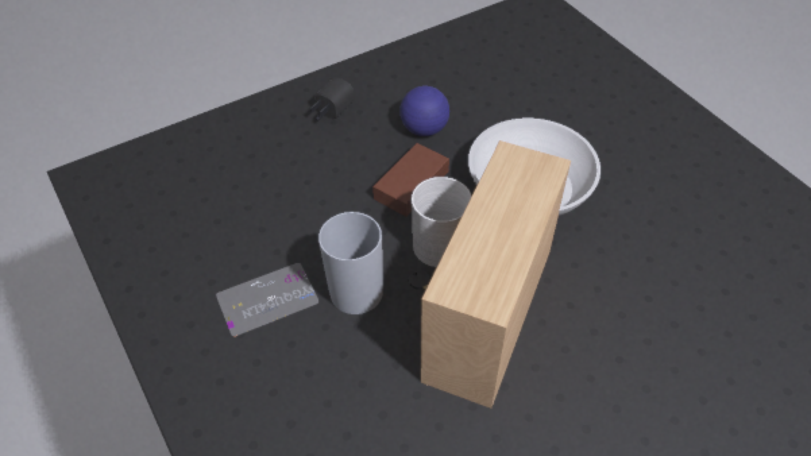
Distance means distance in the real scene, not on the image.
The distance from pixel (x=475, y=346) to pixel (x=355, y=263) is 13.2cm.
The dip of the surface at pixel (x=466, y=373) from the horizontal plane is 90°.
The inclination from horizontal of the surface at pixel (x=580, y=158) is 62°.
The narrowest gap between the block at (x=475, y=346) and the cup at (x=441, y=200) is 1.2cm.
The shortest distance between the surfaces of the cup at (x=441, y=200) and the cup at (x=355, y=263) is 4.4cm.
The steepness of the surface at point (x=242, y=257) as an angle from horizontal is 0°.
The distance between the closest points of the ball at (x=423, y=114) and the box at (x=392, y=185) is 1.7cm.
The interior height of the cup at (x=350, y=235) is 8.1cm.
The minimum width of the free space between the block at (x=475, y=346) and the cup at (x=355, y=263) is 6.7cm.
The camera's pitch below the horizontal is 51°.
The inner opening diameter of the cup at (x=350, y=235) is 5.2cm.
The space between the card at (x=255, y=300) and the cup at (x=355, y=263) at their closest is 1.2cm.
